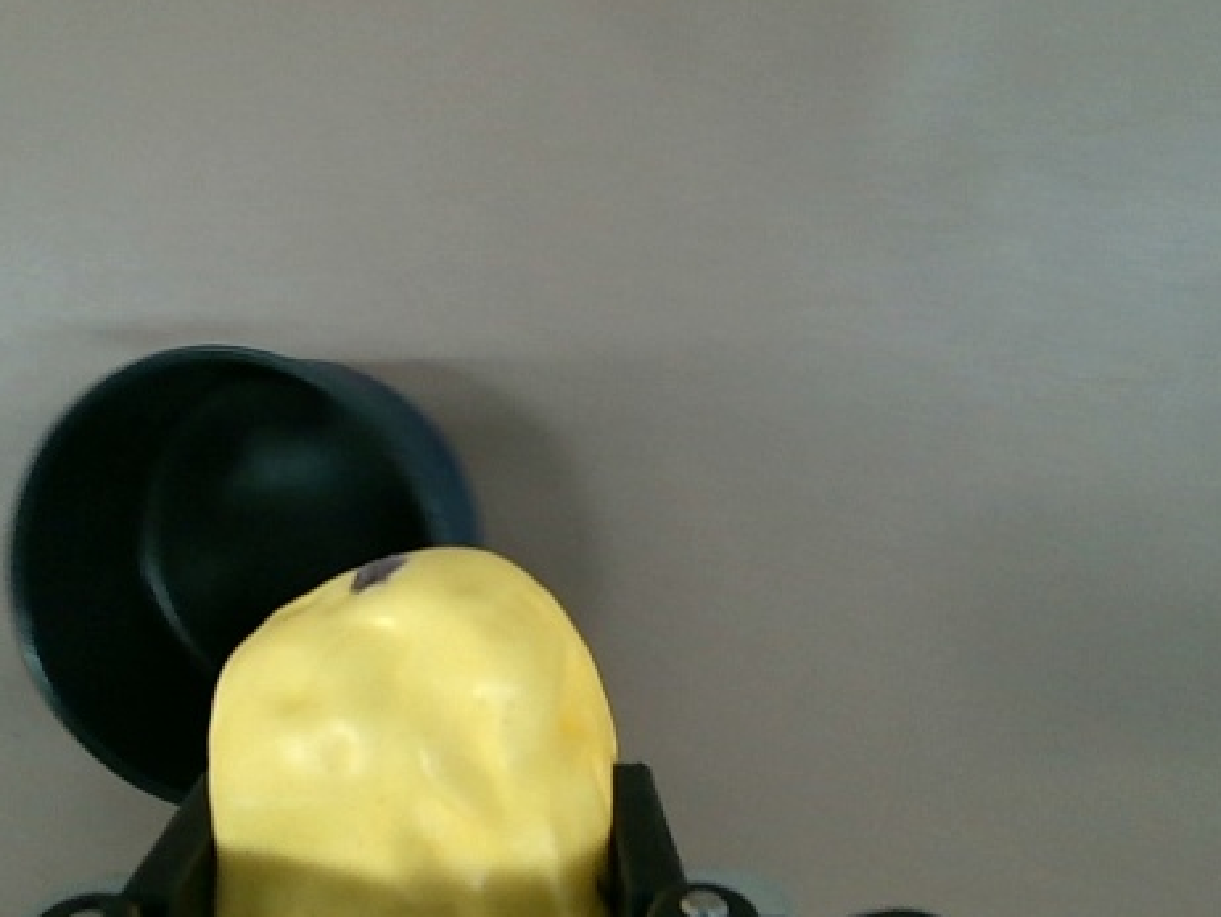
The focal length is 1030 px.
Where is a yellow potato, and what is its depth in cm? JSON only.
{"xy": [413, 733], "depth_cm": 12.5}
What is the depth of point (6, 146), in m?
0.462
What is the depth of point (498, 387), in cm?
42.4
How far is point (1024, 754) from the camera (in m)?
0.392
